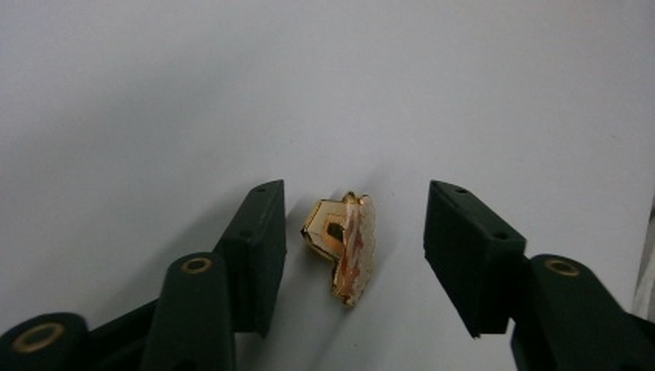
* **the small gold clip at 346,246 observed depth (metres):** 0.115
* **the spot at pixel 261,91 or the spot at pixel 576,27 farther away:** spot at pixel 576,27
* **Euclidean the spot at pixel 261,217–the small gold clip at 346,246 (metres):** 0.045
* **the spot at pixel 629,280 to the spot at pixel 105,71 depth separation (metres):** 0.040
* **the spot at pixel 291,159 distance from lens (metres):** 0.129
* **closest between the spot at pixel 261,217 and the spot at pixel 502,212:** spot at pixel 261,217
